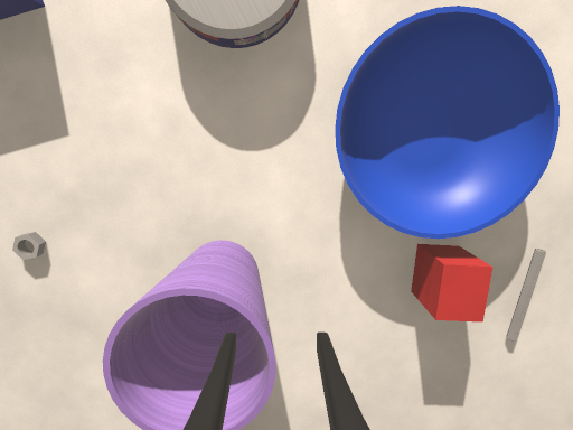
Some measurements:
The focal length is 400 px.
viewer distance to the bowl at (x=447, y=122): 10.4 inches
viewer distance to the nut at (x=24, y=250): 10.7 inches
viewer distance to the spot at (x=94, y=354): 11.6 inches
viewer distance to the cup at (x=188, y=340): 9.5 inches
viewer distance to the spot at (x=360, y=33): 10.0 inches
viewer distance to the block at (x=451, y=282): 9.6 inches
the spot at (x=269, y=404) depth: 12.1 inches
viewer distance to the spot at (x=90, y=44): 9.8 inches
